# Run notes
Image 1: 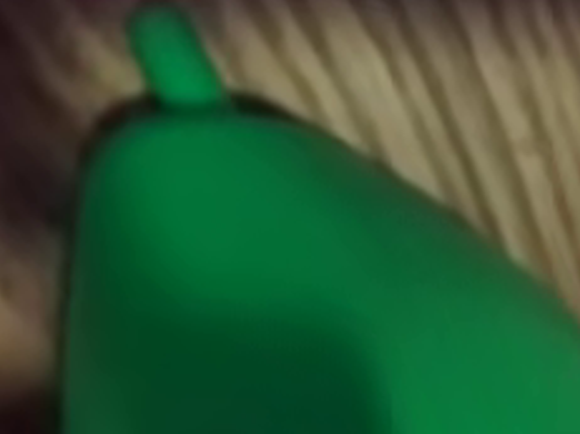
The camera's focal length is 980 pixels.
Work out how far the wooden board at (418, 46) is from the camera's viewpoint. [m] 0.134 m
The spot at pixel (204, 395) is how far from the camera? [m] 0.094 m
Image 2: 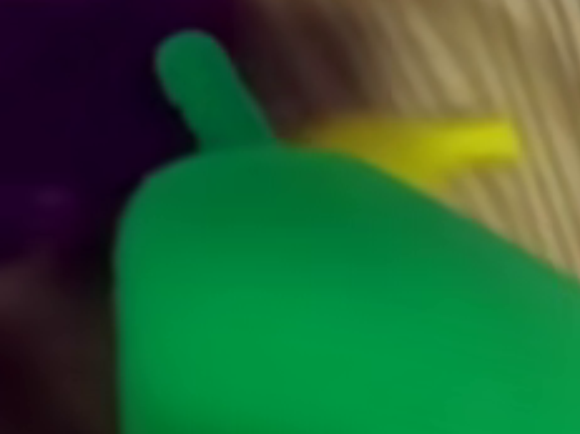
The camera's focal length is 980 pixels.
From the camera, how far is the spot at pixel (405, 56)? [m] 0.239 m
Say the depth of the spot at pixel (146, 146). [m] 0.191 m
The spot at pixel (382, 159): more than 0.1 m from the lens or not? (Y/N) Y
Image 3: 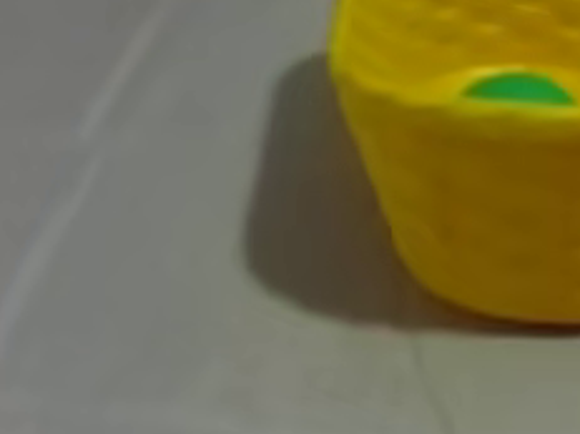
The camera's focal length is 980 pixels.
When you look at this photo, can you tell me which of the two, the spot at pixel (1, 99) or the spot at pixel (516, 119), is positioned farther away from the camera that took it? the spot at pixel (1, 99)
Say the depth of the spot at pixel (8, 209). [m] 0.490 m
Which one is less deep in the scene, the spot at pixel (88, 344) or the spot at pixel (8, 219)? the spot at pixel (88, 344)
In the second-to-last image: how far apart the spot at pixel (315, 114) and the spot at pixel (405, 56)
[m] 0.027 m
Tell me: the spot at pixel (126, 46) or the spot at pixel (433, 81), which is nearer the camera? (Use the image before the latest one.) the spot at pixel (126, 46)
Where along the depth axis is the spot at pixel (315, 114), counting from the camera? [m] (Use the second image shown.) 0.239 m
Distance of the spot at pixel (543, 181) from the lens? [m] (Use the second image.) 0.246 m
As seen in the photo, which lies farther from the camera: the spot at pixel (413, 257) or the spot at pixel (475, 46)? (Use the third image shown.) the spot at pixel (475, 46)
